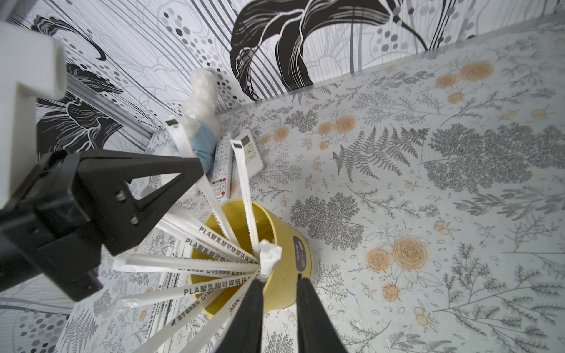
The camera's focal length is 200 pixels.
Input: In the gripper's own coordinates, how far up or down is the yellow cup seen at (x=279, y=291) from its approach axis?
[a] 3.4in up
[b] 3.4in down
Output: b
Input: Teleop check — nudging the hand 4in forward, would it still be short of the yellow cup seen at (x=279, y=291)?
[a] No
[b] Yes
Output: a
